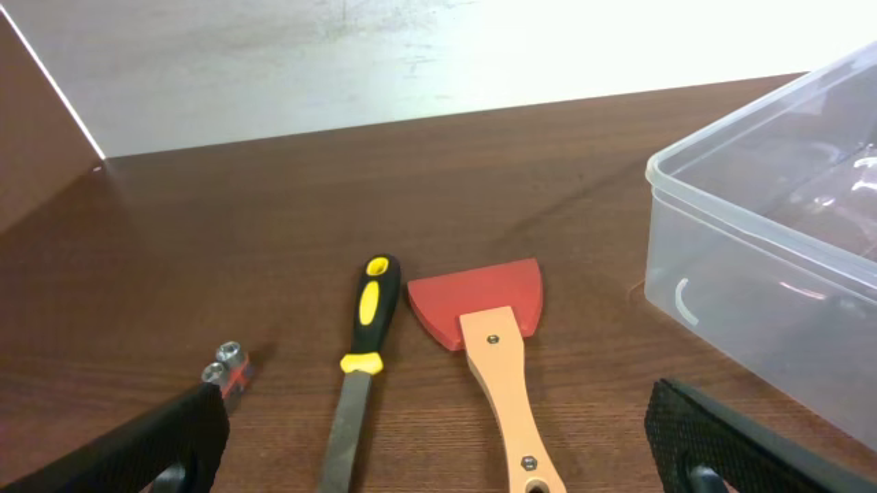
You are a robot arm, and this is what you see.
How far is it, along the gripper's heading, from the fingertips to the container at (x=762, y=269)? Answer in centimeters. Answer: 11.0 centimeters
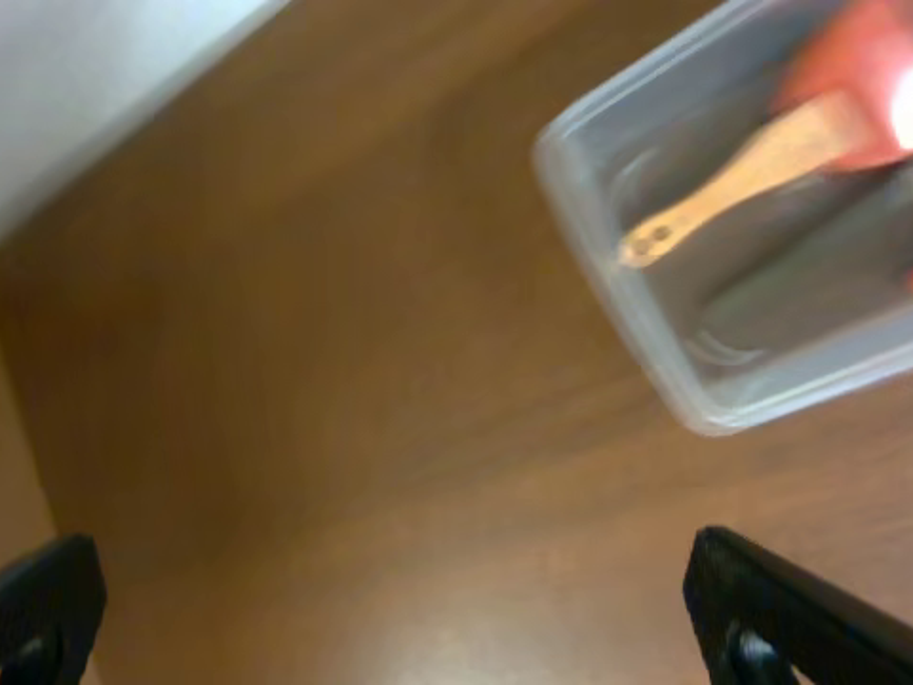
How far is it, along the gripper's heading, from the fingertips to the container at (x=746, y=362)? Answer in centimeters. Answer: 26.7 centimeters
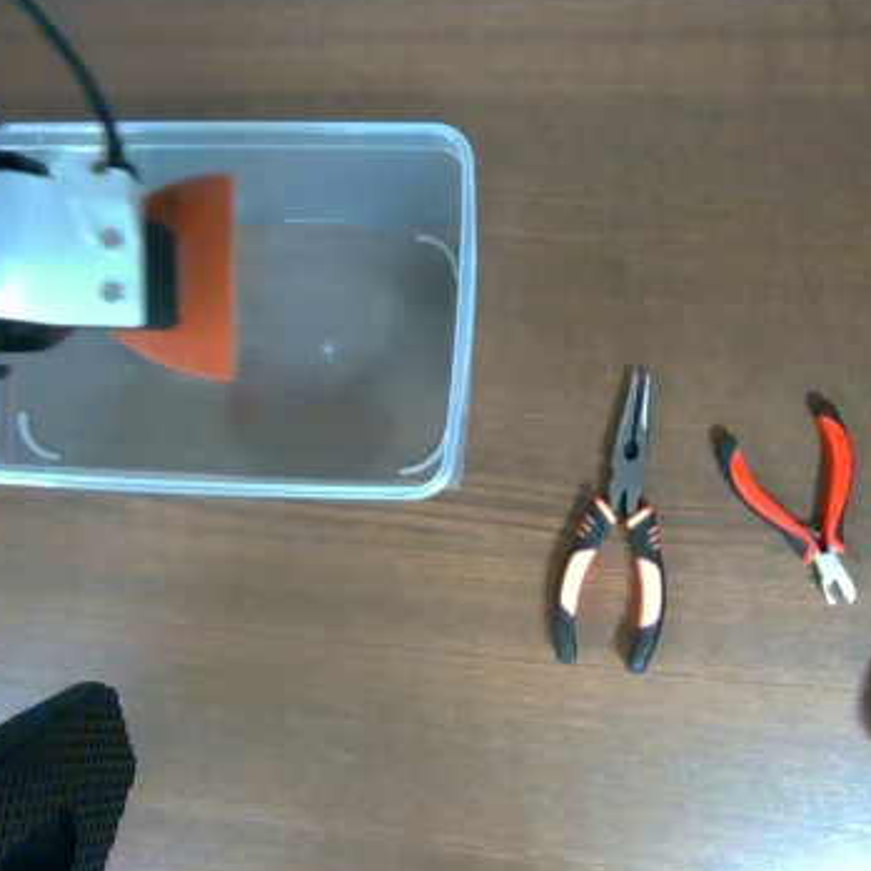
How far is it, along the gripper's heading, from the fingertips to the pliers at (x=620, y=507)? Answer in centimeters. Answer: 32.9 centimeters
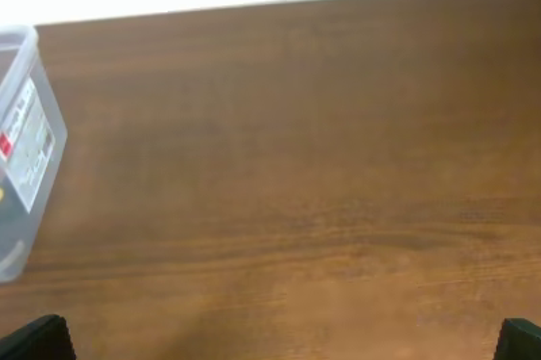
How far is it, along the gripper's heading, from the fingertips to the printed label at (x=26, y=141)? Answer in centimeters. Answer: 21.4 centimeters
